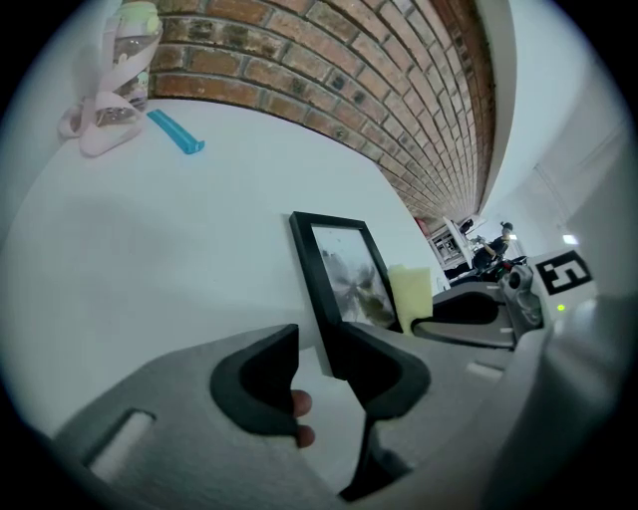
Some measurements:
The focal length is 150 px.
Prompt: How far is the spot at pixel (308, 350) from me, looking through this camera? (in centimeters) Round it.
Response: 10 cm

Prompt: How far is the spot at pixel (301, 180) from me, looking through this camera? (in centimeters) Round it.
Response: 20 cm

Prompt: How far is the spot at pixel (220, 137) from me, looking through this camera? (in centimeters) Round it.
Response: 16 cm

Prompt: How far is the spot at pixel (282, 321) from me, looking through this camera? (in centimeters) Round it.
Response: 10 cm

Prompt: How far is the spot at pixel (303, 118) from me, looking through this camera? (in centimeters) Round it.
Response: 32 cm

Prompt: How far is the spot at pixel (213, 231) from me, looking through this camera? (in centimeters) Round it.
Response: 11 cm

